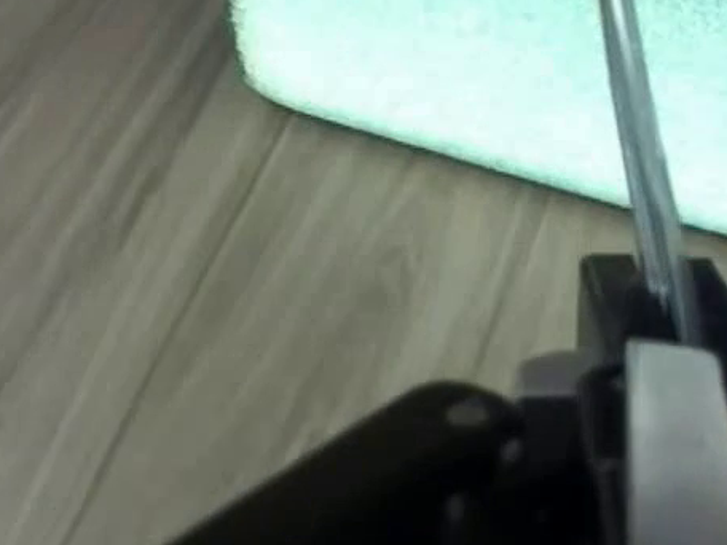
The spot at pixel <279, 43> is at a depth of 74.6 centimetres.
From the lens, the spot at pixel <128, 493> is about 70.1 centimetres away.
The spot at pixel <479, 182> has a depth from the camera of 78.1 centimetres.
